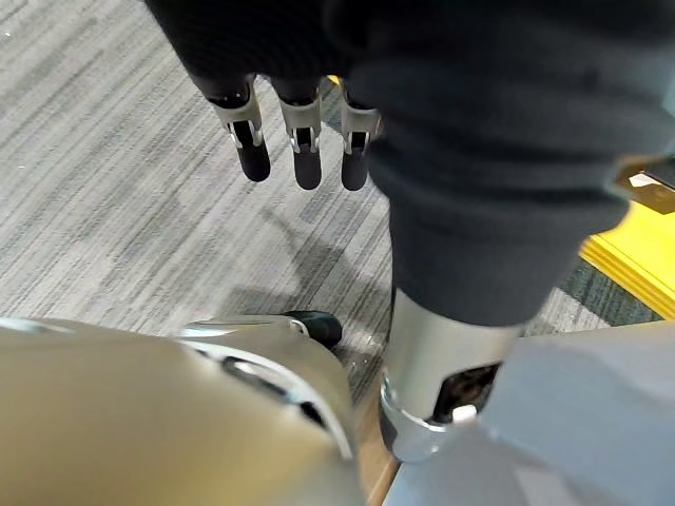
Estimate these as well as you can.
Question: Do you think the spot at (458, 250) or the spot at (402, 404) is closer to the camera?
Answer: The spot at (458, 250).

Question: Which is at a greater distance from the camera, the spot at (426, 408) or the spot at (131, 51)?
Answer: The spot at (131, 51).

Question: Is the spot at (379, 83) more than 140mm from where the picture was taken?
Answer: No.

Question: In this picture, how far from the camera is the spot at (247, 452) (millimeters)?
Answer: Roughly 127mm.

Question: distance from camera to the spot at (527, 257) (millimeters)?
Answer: Roughly 57mm.

